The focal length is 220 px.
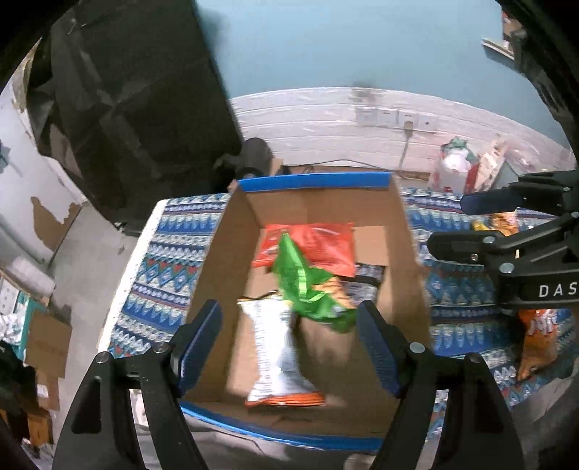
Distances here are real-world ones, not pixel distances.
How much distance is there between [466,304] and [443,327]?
0.211 ft

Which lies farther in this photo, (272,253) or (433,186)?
(433,186)

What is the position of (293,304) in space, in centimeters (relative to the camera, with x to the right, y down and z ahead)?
(0.6, 6.9, 24.4)

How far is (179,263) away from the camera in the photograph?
1.280 ft

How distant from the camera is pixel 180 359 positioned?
6.7cm

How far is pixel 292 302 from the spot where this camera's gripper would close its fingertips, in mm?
118

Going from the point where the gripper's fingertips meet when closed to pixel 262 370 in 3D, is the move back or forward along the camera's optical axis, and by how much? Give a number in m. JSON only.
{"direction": "forward", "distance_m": 0.074}

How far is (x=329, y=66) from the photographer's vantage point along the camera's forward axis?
1.927 feet

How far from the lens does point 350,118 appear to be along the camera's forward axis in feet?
2.458

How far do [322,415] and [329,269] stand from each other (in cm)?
19.0

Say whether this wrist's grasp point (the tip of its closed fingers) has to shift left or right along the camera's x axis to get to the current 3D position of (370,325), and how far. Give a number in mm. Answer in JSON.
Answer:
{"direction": "right", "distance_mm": 38}

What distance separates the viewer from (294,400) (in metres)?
0.201

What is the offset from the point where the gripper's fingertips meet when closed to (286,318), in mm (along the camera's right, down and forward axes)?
(-2, 48, 107)

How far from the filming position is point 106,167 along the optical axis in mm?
455

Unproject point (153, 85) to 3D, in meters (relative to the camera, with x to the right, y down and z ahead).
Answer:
(-0.361, -0.425, 0.400)

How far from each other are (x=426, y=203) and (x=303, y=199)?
0.741ft

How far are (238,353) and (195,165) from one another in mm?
620

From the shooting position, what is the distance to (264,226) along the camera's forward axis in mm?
390

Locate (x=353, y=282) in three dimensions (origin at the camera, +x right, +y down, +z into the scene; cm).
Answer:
(8.2, 4.8, 26.9)

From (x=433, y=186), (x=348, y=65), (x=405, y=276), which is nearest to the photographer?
(x=405, y=276)

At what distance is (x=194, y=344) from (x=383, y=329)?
0.078 m

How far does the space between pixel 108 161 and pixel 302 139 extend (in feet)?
2.473

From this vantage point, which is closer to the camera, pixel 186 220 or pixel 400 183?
pixel 186 220

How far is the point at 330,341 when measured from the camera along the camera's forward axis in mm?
260

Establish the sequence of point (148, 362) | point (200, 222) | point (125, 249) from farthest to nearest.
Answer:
point (125, 249) → point (200, 222) → point (148, 362)

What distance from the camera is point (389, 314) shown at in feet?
0.861
